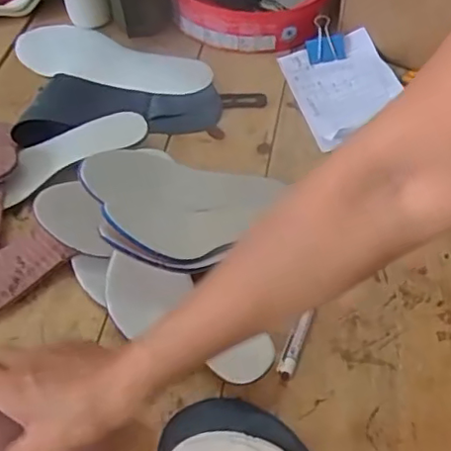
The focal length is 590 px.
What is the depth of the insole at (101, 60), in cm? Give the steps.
Edges: (14, 45), (212, 77)
True size ≈ 26.4 cm
Size in the image = √((212 - 14)² + (77 - 45)²) = 201 px
Depth = focal length · true size / size in the image = 590 · 26.4 / 201 = 77.5 cm
